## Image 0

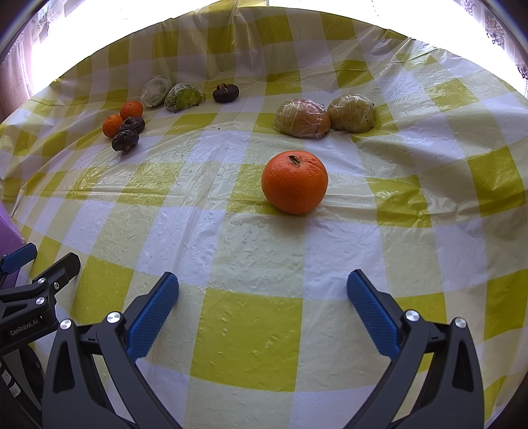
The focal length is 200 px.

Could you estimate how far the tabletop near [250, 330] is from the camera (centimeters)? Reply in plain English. It's 9.9 cm away.
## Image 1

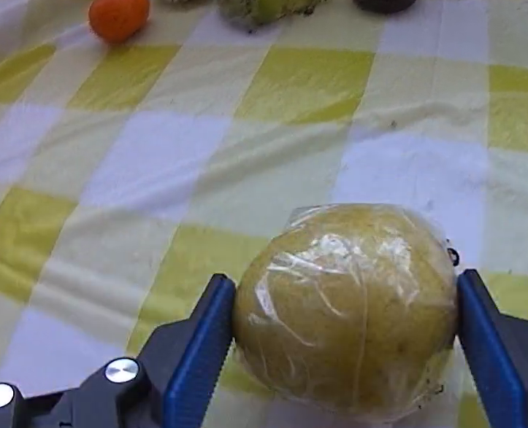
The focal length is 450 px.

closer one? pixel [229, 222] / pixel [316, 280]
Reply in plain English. Should be pixel [316, 280].
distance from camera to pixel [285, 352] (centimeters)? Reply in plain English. Approximately 10.0 cm.
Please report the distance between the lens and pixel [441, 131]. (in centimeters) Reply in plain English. It's about 17.2 cm away.
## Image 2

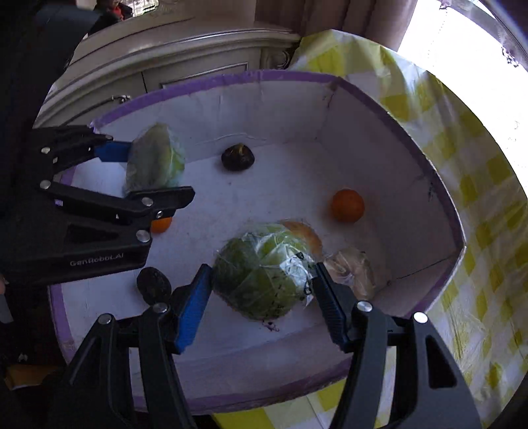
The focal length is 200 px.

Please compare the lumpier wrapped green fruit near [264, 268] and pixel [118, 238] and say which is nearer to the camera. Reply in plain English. Closer: pixel [118, 238]
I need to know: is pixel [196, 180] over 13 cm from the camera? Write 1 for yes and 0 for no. 1
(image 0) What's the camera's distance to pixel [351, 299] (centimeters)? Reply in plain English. Its depth is about 10.2 cm.
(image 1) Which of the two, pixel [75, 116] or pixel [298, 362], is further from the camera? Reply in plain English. That would be pixel [75, 116].
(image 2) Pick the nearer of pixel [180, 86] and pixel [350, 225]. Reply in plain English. Should be pixel [180, 86].
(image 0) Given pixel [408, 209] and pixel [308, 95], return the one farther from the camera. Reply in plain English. I'd go with pixel [308, 95].
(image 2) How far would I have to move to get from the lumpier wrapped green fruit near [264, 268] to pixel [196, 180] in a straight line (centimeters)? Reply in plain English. ~18.8 cm
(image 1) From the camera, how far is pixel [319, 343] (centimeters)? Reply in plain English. Close to 9.7 cm.
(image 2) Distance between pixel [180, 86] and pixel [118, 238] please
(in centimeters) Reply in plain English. About 17.4 cm.
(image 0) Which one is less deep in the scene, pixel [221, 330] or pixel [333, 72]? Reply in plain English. It's pixel [221, 330].
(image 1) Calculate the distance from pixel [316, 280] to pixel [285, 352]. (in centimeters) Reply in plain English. Close to 1.8 cm.
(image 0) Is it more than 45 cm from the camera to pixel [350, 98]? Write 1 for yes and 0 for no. 0
